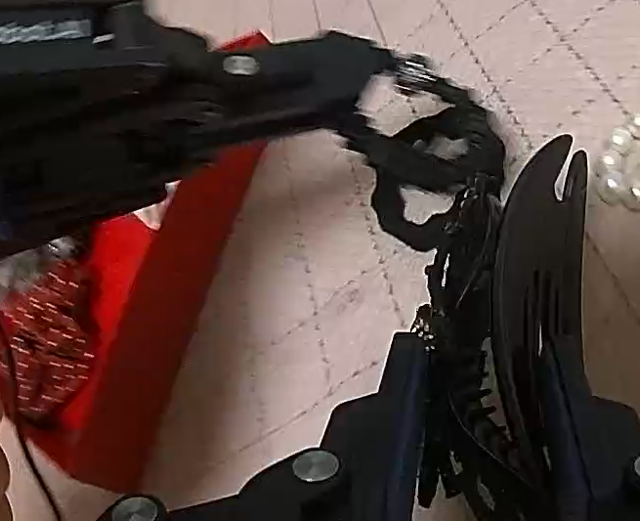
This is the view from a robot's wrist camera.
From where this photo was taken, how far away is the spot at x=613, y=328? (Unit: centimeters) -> 15.1 centimeters
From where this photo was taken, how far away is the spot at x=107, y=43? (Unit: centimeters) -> 10.3 centimeters
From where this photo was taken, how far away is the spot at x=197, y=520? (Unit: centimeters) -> 8.1 centimeters
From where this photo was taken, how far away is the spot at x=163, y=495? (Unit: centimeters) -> 24.2 centimeters
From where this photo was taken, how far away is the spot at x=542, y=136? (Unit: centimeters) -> 19.4 centimeters
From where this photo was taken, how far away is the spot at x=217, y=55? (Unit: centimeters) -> 13.1 centimeters
